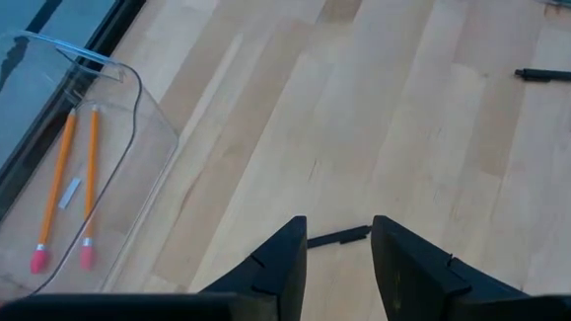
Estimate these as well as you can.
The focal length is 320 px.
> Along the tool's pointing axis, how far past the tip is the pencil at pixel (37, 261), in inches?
7.8 inches
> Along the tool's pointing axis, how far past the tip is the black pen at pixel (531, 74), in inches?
12.6 inches
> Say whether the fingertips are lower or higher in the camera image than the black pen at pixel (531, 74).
lower
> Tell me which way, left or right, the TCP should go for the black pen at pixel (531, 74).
right
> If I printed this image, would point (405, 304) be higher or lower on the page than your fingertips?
lower
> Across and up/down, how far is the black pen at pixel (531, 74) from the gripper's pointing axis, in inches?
right by 10.4 inches, then up by 1.8 inches
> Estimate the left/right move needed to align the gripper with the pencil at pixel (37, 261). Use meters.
left by 0.310 meters
